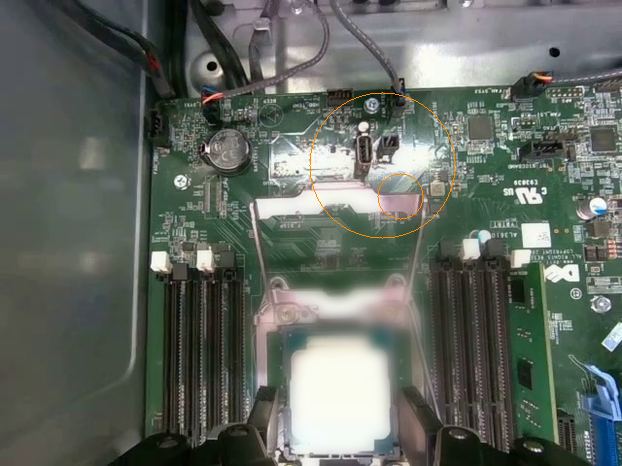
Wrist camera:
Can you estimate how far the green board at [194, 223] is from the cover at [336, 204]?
I'd say 3.4 inches.
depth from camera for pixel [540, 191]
Somewhere near 7.2 inches.
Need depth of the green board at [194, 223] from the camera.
The green board at [194, 223] sits about 7.4 inches away.
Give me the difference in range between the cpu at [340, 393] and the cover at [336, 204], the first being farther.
Estimated 1.4 inches.
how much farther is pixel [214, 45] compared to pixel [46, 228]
3.5 inches more distance.
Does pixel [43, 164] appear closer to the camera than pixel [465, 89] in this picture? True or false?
true
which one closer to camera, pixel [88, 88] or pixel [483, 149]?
I'd say pixel [88, 88].
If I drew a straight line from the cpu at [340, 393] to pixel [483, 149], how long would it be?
About 5.2 inches, straight-line.
